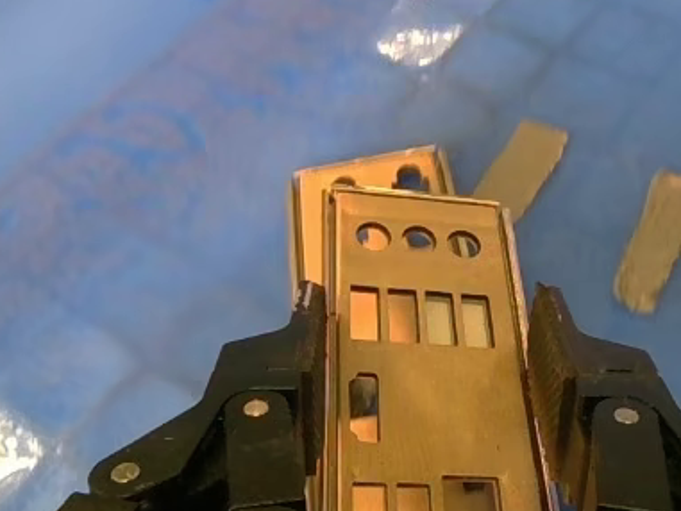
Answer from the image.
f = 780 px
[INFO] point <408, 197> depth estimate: 18.9 centimetres
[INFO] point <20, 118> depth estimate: 27.1 centimetres
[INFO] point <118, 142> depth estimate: 27.1 centimetres
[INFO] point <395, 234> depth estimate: 18.3 centimetres
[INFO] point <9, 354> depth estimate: 22.4 centimetres
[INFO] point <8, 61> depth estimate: 26.2 centimetres
